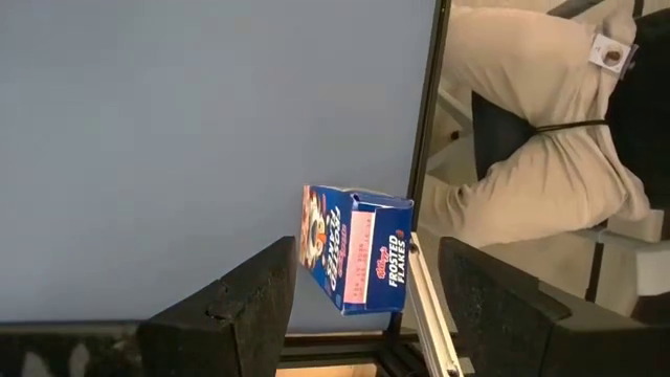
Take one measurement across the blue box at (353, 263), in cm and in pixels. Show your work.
Actual size ≈ 7.3 cm
Edge pixels: (350, 314), (359, 189)
Apparent size = √((359 − 350)² + (314 − 189)²) = 125 px
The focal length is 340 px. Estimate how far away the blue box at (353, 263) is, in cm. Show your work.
Depth = focal length × actual size / apparent size = 340 × 7.3 / 125 = 19.9 cm
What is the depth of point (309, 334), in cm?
31.0
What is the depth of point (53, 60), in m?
0.232
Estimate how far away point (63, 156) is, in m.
0.237
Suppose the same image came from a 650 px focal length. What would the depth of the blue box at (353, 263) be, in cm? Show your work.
Depth = focal length × actual size / apparent size = 650 × 7.3 / 125 = 38.0 cm
